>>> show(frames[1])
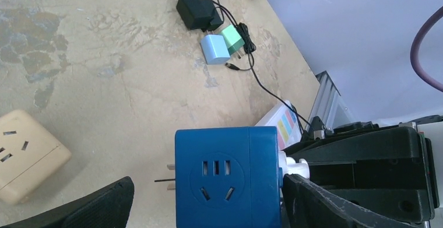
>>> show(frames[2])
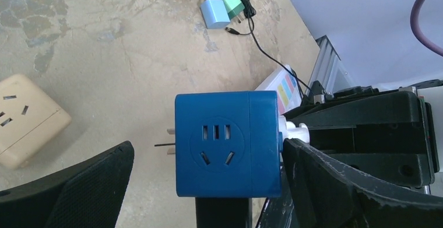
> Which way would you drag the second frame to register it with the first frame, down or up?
down
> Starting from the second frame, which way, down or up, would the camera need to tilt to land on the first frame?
up
